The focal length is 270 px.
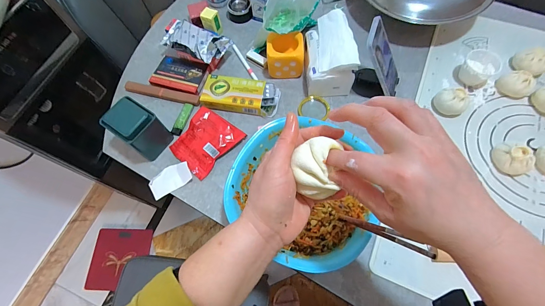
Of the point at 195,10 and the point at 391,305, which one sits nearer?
the point at 391,305

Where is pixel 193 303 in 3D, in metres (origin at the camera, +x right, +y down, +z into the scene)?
(-0.066, 0.127, 0.229)

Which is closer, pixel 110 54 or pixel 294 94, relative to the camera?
pixel 294 94

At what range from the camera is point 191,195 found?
0.551 m

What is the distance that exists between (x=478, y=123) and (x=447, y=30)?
28.3 centimetres

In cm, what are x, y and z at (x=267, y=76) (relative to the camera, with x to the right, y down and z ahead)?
(-1.1, -18.9, 67.1)

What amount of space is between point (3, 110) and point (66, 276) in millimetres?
1027

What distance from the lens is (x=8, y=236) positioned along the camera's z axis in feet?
3.372

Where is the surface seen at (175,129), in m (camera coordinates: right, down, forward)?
(-0.218, -0.053, 0.609)

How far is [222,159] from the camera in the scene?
578 mm

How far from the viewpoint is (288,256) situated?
0.412 m

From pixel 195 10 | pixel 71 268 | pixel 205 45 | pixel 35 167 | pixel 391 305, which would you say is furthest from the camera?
pixel 71 268

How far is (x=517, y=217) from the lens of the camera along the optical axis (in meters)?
0.519

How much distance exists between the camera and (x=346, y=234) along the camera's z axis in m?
0.435

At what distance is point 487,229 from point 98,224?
153.9 centimetres

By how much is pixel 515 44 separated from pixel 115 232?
64.20 inches

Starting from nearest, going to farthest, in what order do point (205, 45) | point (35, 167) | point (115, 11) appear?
point (205, 45)
point (115, 11)
point (35, 167)

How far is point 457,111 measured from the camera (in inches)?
22.79

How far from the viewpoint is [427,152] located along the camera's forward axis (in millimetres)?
201

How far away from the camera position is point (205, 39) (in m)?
0.636

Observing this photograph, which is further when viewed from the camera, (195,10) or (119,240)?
(119,240)

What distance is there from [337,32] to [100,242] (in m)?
1.355

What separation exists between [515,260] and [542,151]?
510 mm
